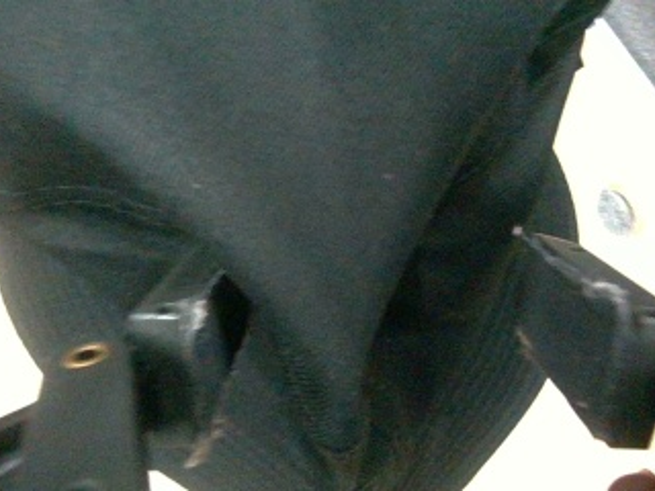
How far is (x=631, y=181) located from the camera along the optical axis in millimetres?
384

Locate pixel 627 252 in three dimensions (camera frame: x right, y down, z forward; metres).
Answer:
(0.256, 0.006, 0.370)

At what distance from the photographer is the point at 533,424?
33.6cm

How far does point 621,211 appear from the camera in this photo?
1.237 ft

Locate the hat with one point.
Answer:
[316, 154]

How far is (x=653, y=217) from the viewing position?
0.377 metres

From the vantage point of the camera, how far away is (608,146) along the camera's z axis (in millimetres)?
390

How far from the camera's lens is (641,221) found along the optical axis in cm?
37.6

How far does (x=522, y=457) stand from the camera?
331 mm

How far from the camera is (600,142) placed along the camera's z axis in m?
0.390
